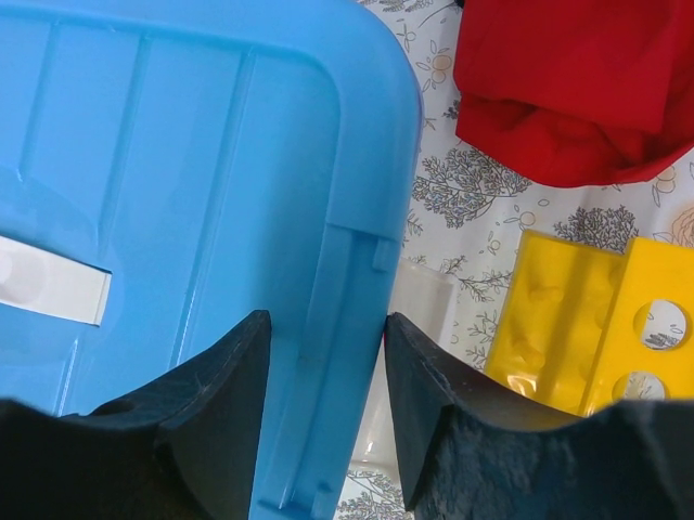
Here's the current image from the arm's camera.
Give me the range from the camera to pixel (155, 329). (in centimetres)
16.1 cm
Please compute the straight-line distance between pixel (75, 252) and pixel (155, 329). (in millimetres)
44 mm
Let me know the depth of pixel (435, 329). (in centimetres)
31.3 cm
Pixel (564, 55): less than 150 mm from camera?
No
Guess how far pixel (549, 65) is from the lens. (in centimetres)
25.7 cm
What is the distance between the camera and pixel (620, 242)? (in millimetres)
289 mm
